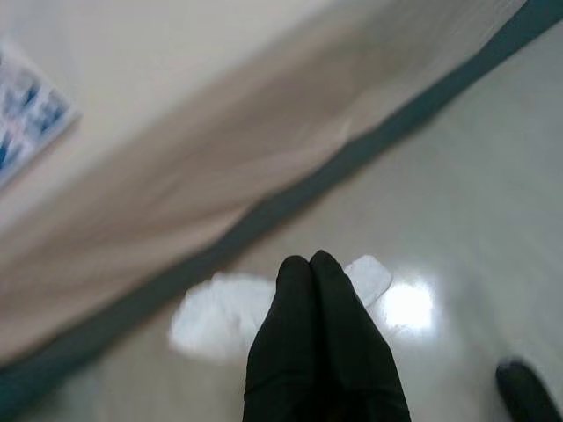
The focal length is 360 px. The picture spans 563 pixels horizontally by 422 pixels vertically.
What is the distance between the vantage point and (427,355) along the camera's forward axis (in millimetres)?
597

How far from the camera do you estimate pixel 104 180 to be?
1.014 ft

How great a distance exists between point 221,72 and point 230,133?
57 millimetres

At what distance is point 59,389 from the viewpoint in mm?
870

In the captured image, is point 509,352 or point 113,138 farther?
point 509,352

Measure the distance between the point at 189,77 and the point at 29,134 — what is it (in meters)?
0.147

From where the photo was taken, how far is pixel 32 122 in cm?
31.1

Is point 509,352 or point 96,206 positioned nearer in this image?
point 96,206

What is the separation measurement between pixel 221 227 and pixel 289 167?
0.115m

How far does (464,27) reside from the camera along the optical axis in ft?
1.464

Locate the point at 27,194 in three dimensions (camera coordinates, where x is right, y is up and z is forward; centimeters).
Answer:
(-21.4, 1.3, 29.8)

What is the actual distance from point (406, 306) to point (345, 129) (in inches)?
13.78

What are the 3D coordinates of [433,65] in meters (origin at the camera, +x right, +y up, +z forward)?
(0.200, 0.194, 0.476)

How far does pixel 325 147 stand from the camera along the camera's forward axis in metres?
0.464

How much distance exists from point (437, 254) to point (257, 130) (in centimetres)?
45.3

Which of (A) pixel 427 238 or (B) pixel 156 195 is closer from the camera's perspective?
(B) pixel 156 195

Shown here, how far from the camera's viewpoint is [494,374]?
56.9 centimetres

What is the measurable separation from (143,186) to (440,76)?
44.0 cm

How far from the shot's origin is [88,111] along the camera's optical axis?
1.029ft

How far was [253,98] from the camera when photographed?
32.6cm

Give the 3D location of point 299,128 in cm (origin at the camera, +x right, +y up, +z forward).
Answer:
(1.7, 9.1, 40.2)
